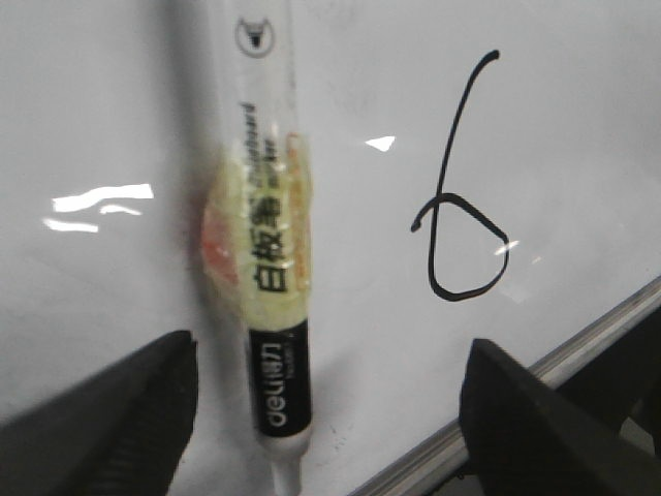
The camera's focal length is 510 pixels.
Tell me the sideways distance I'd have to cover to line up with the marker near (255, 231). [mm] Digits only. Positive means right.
-15

